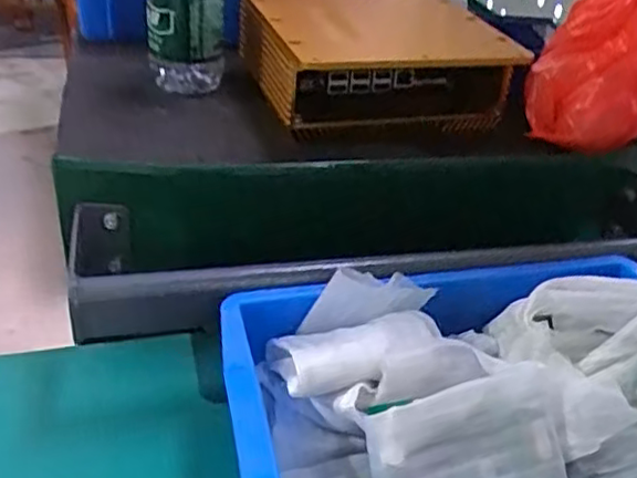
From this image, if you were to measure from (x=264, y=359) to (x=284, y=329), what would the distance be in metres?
0.024

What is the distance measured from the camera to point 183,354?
1.673ft

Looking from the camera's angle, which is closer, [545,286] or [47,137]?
[545,286]

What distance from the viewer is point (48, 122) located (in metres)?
2.337

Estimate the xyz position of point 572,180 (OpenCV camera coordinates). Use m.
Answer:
(0.209, -0.048, 0.567)

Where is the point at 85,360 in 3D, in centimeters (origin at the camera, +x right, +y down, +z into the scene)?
(-15.9, 8.3, 49.9)

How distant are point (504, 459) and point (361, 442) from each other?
0.081m

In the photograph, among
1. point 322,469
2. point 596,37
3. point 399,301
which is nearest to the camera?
point 322,469

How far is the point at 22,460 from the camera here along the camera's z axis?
425mm

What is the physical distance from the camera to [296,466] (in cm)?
37.5

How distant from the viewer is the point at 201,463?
1.425 feet

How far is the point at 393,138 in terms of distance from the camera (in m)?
0.542

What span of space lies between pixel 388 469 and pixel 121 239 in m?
0.244

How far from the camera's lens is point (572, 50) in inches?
20.63

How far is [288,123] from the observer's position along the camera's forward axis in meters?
0.510

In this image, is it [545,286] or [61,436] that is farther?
[61,436]

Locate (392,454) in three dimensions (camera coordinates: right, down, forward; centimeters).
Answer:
(3.4, 10.0, 32.7)

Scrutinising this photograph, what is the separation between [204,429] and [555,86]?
13.49 inches

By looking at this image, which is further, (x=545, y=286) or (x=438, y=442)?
(x=545, y=286)

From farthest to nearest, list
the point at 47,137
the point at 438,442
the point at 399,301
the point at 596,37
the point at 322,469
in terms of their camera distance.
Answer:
1. the point at 47,137
2. the point at 596,37
3. the point at 399,301
4. the point at 322,469
5. the point at 438,442

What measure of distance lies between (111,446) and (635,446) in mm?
303

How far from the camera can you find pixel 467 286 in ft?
1.484

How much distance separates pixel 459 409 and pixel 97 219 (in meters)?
0.261
